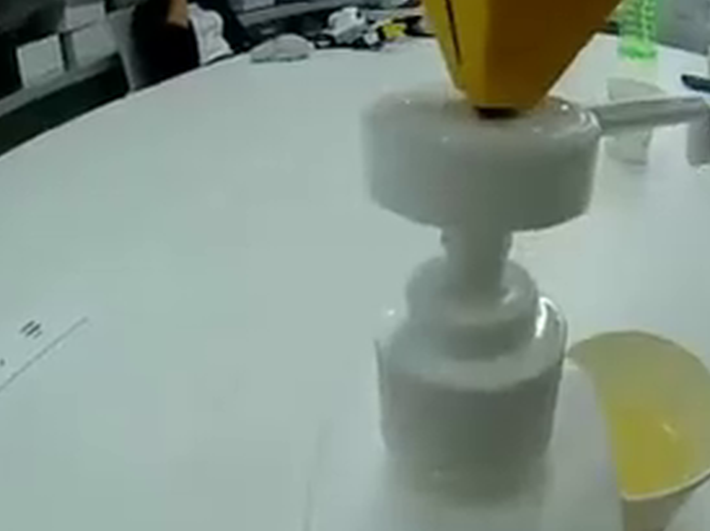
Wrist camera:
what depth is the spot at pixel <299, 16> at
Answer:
117.5 in
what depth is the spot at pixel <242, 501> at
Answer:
9.2 in
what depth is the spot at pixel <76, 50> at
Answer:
85.6 in
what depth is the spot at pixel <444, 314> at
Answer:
2.7 in
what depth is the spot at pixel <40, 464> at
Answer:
10.2 in
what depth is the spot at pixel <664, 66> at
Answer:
43.3 in
